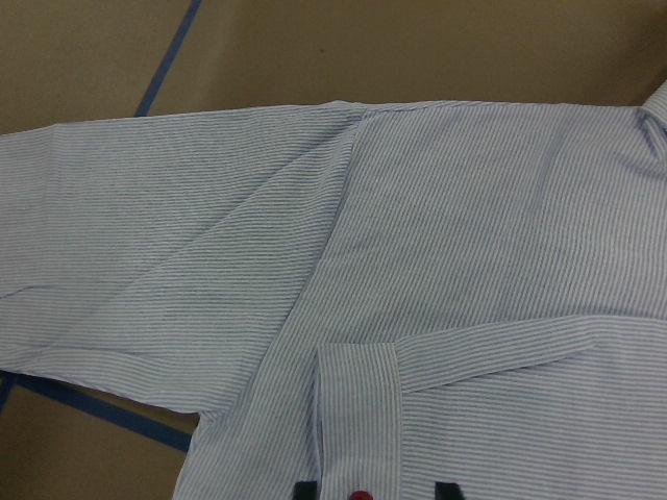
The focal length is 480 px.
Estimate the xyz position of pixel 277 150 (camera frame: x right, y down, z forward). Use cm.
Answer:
(-4.0, -6.8, 33.4)

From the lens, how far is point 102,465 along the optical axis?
0.919 ft

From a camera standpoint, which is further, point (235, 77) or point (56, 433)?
point (235, 77)

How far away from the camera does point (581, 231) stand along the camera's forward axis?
28.6 cm

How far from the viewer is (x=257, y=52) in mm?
370

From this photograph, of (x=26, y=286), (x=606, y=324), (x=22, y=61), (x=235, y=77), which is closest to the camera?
(x=606, y=324)

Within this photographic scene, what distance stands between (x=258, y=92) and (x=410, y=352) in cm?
21.8

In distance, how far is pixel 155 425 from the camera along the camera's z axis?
0.933 ft

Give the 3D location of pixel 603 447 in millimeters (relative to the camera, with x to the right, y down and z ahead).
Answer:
(135, 100, 242)

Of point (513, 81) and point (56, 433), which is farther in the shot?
point (513, 81)

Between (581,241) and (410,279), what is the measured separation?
10.2cm

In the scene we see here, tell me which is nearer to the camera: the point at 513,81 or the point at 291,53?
the point at 513,81

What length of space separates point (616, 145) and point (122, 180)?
332mm

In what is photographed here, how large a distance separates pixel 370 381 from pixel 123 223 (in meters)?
0.20

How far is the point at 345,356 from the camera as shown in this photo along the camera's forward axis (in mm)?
272

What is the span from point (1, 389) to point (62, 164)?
0.16 meters

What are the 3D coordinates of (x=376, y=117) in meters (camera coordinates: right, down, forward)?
(0.029, -0.090, 0.331)

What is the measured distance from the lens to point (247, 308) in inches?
11.73

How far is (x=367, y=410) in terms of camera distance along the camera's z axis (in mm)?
260

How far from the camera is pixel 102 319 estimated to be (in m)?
0.31

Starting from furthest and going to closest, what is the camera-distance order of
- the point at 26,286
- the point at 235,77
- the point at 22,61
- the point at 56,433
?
the point at 22,61 → the point at 235,77 → the point at 26,286 → the point at 56,433

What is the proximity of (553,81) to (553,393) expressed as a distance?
0.20m

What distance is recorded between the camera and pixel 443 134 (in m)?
0.32
